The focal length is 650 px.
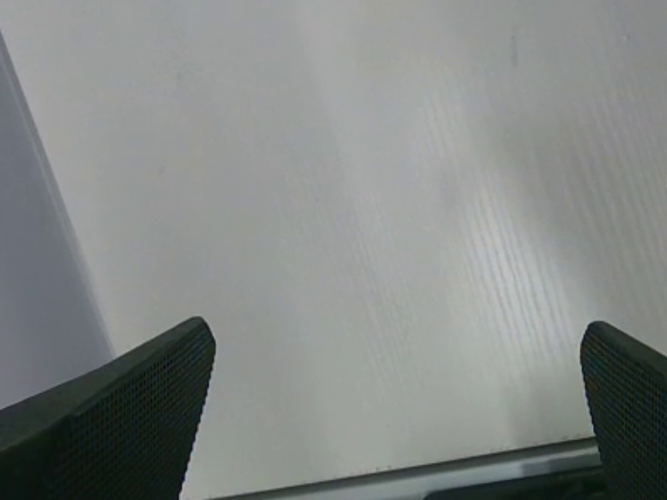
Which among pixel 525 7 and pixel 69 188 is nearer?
pixel 525 7

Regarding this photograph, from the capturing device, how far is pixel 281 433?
39.4 cm

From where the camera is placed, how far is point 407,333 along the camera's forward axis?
0.352 metres

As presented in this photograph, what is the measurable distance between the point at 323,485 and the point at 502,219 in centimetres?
19.4

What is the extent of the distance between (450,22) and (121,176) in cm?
20.8

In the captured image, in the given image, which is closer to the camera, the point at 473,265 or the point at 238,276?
the point at 473,265

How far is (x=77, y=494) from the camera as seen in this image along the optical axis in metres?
0.091

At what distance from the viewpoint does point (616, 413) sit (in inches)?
4.71

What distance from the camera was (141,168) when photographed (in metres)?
0.385

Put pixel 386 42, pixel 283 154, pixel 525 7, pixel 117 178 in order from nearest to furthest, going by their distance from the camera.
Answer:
1. pixel 525 7
2. pixel 386 42
3. pixel 283 154
4. pixel 117 178

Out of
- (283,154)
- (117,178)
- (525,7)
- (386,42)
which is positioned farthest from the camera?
(117,178)

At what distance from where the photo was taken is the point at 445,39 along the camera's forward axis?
311mm

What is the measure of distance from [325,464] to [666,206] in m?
0.238

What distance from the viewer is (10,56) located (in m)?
0.399

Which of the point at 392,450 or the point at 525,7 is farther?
the point at 392,450

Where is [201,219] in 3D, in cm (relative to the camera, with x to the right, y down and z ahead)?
(-7.4, -1.7, 38.0)

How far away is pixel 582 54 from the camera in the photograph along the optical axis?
11.45 inches

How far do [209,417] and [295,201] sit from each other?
149 mm

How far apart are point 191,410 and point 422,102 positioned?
22.5 centimetres

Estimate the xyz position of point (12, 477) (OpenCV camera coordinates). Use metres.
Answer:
(-0.036, 0.025, 0.077)

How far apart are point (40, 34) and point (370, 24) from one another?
19.7 cm

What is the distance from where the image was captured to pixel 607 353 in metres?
0.124

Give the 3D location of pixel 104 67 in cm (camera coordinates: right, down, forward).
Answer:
(-12.8, -10.3, 37.9)
